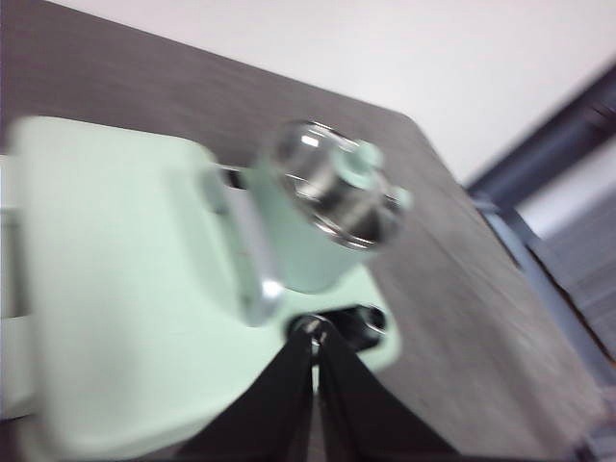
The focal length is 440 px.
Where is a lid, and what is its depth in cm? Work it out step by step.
Pixel: (330, 173)
Edges: (284, 124), (394, 234)
Apparent size = √((394 - 284)² + (234 - 124)²) = 156 px
Real size ≈ 15.4 cm
Depth = focal length × real size / apparent size = 440 × 15.4 / 156 = 43.4 cm
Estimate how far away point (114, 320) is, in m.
0.274
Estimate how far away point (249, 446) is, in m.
0.069
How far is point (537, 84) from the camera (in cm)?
121.8
